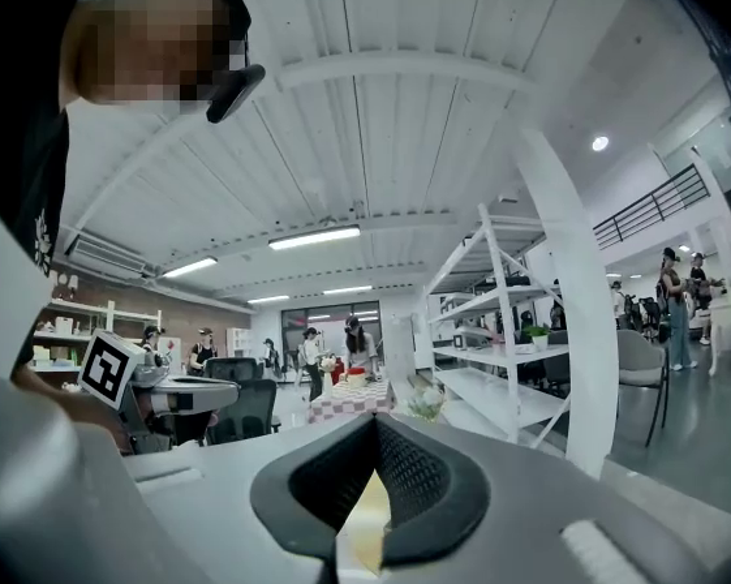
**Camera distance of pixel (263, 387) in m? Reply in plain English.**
Pixel (263, 387) is at a depth of 1.05 m.

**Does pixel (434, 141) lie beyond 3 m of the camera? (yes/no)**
No.

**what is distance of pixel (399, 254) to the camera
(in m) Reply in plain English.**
The image puts pixel (399, 254) at a depth of 3.99 m.

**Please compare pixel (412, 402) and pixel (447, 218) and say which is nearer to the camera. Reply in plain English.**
Of pixel (412, 402) and pixel (447, 218), the camera is closer to pixel (412, 402).

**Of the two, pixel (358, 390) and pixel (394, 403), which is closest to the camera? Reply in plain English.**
Measured from the camera, the closer of pixel (358, 390) and pixel (394, 403) is pixel (358, 390).

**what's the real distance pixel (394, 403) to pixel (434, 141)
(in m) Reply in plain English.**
The estimated distance from pixel (434, 141) to pixel (394, 403) is 2.73 m.

